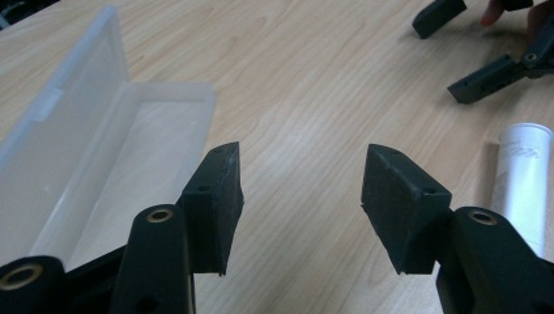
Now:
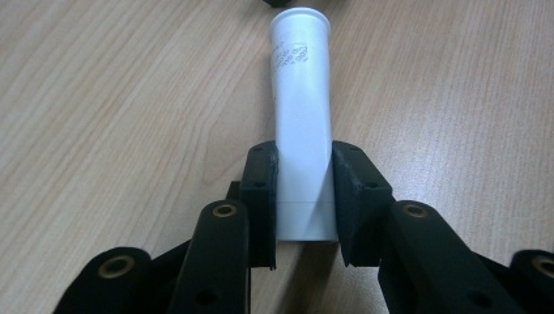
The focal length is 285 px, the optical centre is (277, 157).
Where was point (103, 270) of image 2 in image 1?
on the gripper
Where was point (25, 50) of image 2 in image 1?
[294, 99]
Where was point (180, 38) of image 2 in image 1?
[395, 111]
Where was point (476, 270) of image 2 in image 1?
on the gripper
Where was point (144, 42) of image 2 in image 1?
[370, 108]
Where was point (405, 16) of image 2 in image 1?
out of view
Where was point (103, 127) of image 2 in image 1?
[348, 156]
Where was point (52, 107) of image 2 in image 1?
[314, 137]
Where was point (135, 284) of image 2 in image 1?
on the gripper
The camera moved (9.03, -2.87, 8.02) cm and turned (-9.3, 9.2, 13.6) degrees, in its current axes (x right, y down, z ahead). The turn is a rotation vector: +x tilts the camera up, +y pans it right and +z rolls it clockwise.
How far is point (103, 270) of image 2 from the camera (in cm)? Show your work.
Same point in image 1: it moves with the camera, so can't triangulate
Depth by eye ≈ 5.8 cm
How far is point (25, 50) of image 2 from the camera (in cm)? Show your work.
Same point in image 1: (294, 99)
Lens distortion: small
With the camera's turn undone = (294, 99) rotated by (9.3, -9.2, -13.6) degrees = (227, 51)
Shift in x = 227 − 25 = 202 px
Pixels from centre = 227 − 277 = -50 px
Depth = (focal length × move right − pixels from centre × move ahead) ÷ shift = (285 × 9.03 − (-50) × 8.02) ÷ 202 = (2573.55 − (-401)) ÷ 202 = 2974.55 ÷ 202 = 14.7 cm
